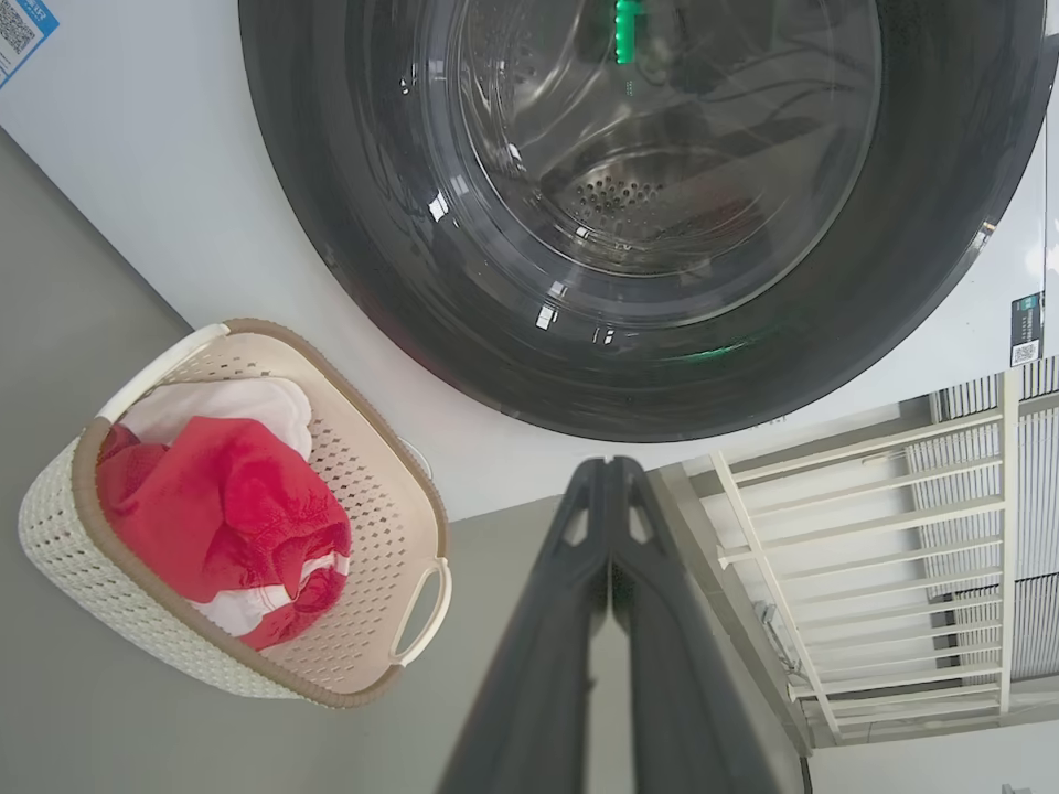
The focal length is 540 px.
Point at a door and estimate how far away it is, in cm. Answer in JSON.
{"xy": [961, 222], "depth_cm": 34.2}
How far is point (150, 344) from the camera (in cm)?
45.6
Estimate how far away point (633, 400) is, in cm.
45.0
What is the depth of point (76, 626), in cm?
35.1
